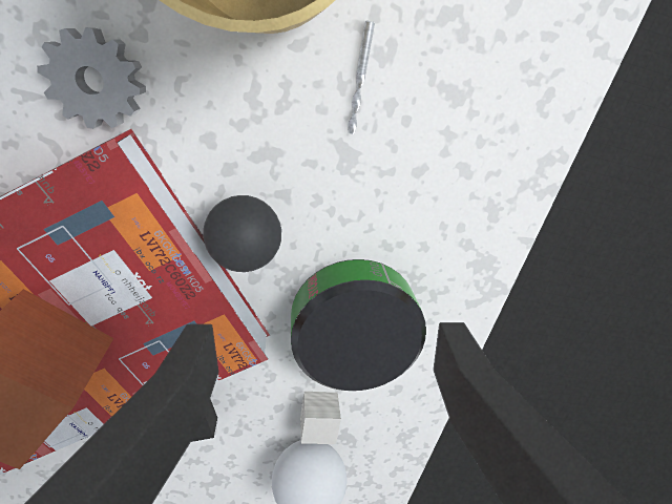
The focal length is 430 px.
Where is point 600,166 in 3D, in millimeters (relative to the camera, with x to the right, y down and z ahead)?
(683, -221, 1122)

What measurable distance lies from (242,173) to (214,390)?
165 mm

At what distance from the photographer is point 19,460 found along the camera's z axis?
0.731 feet

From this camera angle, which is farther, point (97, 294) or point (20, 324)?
point (97, 294)

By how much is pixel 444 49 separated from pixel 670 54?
1.123m

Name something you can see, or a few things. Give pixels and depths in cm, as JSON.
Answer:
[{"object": "gear", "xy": [74, 82], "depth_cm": 21.1}, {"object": "book", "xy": [120, 274], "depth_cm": 24.1}, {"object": "cube", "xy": [41, 372], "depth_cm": 21.2}, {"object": "ball", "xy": [242, 233], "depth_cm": 22.1}, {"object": "can", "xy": [356, 326], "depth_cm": 26.1}]

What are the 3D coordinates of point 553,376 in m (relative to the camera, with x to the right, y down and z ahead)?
(0.725, 0.414, 1.444)

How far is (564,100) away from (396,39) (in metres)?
0.104

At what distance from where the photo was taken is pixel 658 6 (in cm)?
96.4

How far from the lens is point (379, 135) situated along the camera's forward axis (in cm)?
24.6

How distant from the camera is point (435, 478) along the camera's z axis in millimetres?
1624

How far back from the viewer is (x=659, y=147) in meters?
1.114

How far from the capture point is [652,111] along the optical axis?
1070 mm

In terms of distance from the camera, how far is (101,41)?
0.685 feet

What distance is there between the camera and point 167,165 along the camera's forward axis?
0.796 feet

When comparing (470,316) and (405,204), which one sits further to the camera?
(470,316)

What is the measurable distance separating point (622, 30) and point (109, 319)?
1.073 ft

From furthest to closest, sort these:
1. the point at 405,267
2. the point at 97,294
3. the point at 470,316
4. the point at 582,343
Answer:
1. the point at 582,343
2. the point at 470,316
3. the point at 405,267
4. the point at 97,294
